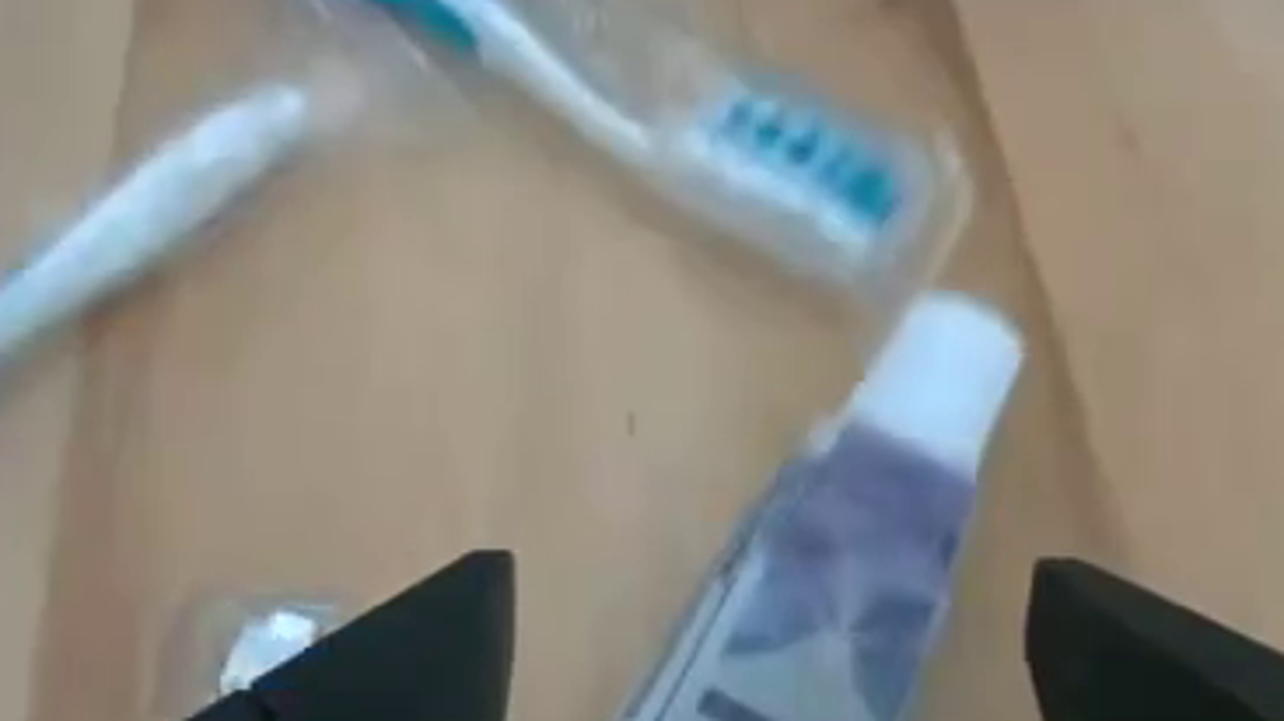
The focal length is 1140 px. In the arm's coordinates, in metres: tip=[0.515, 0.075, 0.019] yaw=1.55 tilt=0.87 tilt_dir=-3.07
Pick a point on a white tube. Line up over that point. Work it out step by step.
White tube: pixel (767, 712)
Going straight down, the gripper lands at: (800, 635)
Offset right in the image: about -0.004 m
Offset up in the image: about -0.007 m
Image right, in the arm's axes = (cos(yaw), sin(yaw)) = (cos(1.55), sin(1.55)) = (0.021, 1.000)
Image up, in the arm's axes = (-sin(yaw), cos(yaw)) = (-1.000, 0.021)
Move = offset right * image right + offset up * image up = -0.004 * (0.021, 1.000) + (-0.007) * (-1.000, 0.021) = (0.007, -0.004) m
Goal = tip + move = (0.515, 0.075) + (0.007, -0.004) = (0.522, 0.071) m
Length of the move = sqrt(0.007^2 + (-0.004)^2) = 0.008 m
Lined up before the move (within 0.02 m)? 0.008 < 0.02, so yes
